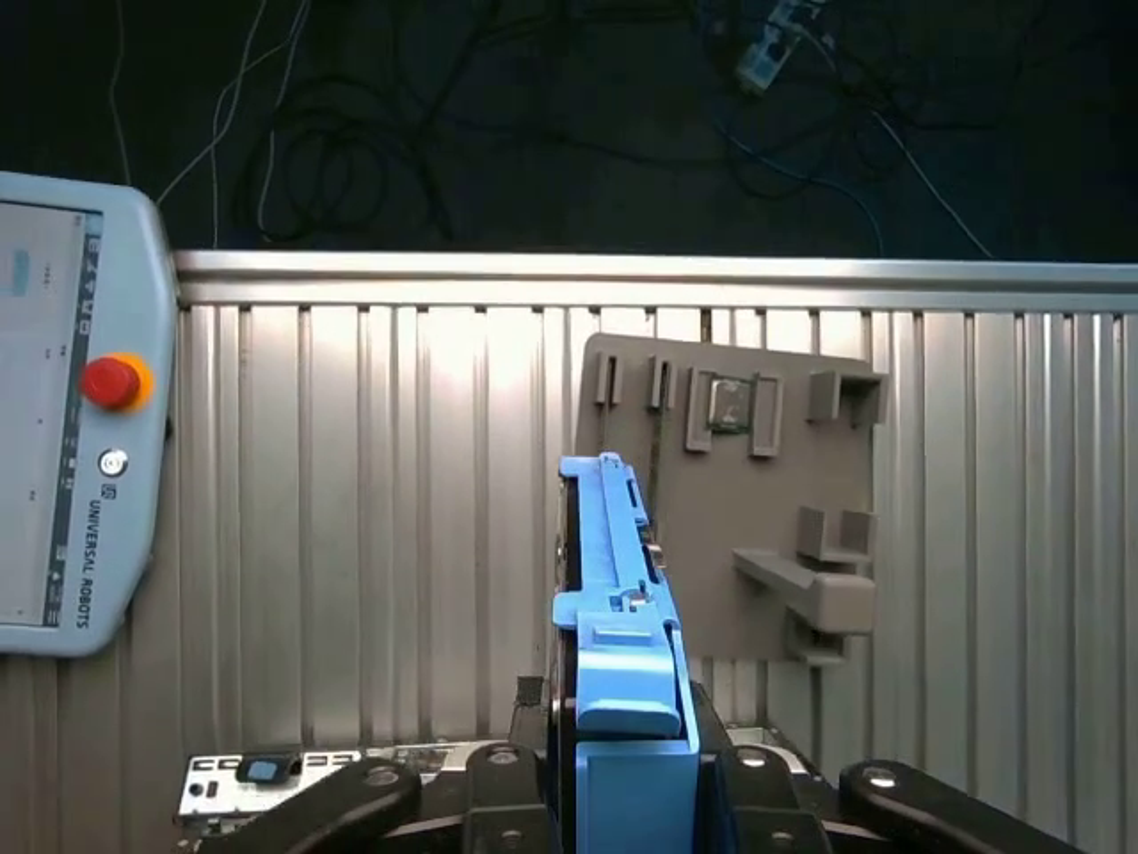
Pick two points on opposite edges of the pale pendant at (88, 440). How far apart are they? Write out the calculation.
Actual size ≈ 29.4 cm
Edges: (88, 184), (88, 653)
Size in the image = 653 - 184 = 469 px
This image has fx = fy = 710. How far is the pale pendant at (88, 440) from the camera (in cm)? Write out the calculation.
Distance = focal length · actual size / size in the image = 710 · 29.4 / 469 = 44.5 cm
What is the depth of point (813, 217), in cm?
140.6
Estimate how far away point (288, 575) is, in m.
0.479
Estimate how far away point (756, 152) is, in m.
1.391
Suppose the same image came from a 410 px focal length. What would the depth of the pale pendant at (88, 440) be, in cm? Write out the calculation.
Distance = focal length · actual size / size in the image = 410 · 29.4 / 469 = 25.7 cm
